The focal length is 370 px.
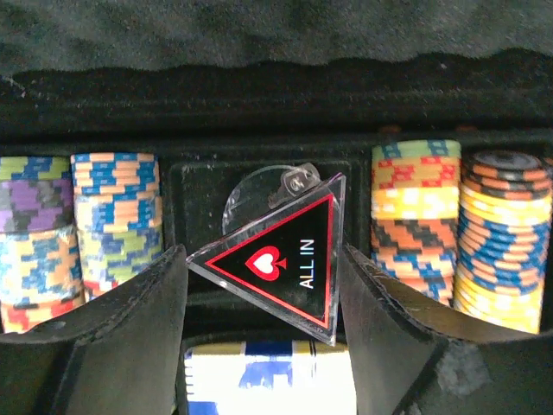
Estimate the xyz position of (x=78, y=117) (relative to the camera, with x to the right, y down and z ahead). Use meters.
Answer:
(-0.089, -0.041, 0.165)

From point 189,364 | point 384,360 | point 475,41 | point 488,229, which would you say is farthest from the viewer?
point 189,364

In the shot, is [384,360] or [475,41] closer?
[384,360]

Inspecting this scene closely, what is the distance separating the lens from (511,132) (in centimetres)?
16.4

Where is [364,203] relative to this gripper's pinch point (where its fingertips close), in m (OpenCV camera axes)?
(0.048, -0.020, 0.036)

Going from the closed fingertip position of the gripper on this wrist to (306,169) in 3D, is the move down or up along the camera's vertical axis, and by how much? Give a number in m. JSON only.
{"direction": "up", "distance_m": 0.039}

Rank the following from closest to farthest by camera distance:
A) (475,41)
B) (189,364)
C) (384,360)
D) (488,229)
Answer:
(384,360)
(475,41)
(488,229)
(189,364)

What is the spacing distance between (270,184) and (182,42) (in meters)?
0.082

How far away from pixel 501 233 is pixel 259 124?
0.120 metres

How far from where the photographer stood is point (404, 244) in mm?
168

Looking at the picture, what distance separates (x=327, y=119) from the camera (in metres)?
0.168

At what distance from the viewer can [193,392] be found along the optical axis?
7.78 inches

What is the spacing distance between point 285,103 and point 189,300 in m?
0.112

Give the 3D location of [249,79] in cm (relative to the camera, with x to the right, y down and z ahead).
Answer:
(-1.2, -5.6, 16.3)

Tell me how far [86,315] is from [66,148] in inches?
4.45

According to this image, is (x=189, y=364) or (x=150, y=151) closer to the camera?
(x=150, y=151)

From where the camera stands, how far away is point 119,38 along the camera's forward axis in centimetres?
14.6

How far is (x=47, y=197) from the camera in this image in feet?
0.556

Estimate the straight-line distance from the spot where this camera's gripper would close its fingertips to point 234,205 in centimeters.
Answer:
5.6

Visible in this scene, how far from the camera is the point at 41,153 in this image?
0.166 metres

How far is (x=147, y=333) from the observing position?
0.085 metres

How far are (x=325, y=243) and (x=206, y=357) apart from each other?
0.320 feet

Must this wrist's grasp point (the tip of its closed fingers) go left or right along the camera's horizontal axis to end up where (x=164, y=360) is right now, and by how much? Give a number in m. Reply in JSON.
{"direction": "left", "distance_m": 0.025}

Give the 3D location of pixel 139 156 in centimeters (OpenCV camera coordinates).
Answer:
(-6.3, -2.3, 16.8)

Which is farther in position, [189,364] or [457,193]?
[189,364]

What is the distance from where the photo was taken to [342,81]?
0.533 feet

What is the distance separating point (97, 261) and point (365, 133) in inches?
5.30
